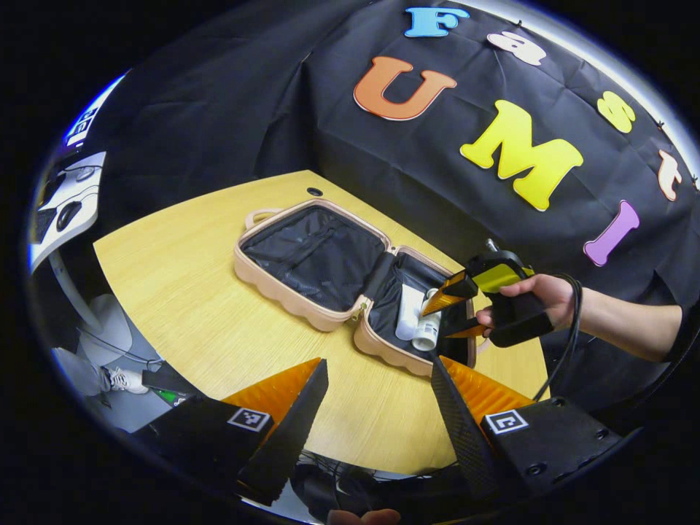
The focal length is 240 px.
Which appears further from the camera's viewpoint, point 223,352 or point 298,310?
point 298,310

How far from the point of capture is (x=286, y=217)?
411 mm

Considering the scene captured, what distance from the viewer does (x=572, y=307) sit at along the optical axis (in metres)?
0.168

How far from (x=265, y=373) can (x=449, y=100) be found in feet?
2.804

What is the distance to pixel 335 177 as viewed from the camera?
778 millimetres

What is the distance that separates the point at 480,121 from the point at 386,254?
1.797 ft

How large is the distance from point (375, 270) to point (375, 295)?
66 mm

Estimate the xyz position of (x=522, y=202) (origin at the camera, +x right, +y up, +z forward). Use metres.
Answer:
(0.523, 0.219, 0.546)

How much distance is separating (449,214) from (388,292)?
40.5cm

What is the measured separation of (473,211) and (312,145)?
2.025ft

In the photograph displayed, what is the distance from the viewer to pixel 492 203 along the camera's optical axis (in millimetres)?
594

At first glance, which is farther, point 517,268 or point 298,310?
point 298,310

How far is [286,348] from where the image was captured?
28.9 centimetres

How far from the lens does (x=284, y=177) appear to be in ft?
2.095

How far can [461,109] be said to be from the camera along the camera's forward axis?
48.7cm

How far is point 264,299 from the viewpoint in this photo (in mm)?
331

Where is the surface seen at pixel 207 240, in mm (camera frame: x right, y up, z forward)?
(-249, 42, 344)

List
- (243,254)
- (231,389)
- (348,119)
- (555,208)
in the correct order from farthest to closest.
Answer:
(348,119)
(555,208)
(243,254)
(231,389)

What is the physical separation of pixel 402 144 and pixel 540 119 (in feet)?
1.559

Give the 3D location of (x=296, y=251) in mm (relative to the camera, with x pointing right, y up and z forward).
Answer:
(-91, 20, 384)

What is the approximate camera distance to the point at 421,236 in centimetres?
75.9

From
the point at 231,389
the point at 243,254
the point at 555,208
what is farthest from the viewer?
the point at 555,208

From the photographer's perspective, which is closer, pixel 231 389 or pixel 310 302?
pixel 231 389
